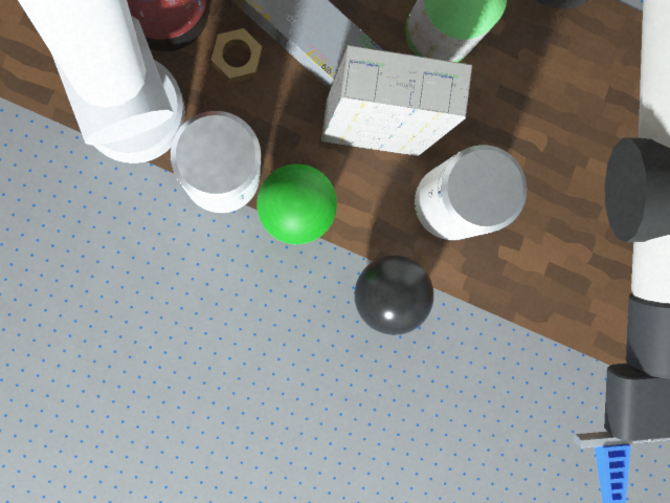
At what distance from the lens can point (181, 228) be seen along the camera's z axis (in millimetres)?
788

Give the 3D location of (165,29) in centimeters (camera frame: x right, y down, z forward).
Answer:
(-13.4, -17.6, 72.7)

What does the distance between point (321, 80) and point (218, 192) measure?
7.09 inches

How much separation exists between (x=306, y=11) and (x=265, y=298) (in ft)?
0.804

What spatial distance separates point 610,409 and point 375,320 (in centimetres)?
20.6

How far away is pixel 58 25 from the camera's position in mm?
448

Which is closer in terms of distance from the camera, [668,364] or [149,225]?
[668,364]

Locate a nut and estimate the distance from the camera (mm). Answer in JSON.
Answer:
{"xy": [231, 41], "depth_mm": 781}

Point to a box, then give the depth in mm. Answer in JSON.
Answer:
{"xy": [395, 101], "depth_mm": 622}

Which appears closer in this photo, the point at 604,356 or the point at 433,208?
the point at 433,208

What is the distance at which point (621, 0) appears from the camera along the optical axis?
831 millimetres

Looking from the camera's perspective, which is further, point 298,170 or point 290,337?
point 290,337

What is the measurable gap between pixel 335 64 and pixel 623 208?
28.4 centimetres

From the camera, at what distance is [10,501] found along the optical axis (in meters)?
0.767

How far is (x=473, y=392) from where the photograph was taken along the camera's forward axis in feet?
2.642

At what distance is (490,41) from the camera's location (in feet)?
2.681

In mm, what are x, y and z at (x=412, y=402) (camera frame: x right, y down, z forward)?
(68, 132, 800)

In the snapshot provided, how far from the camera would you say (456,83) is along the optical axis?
24.64 inches

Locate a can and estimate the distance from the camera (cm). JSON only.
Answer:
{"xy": [471, 194], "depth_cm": 68.6}

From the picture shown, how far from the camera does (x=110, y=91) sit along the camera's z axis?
59.3cm
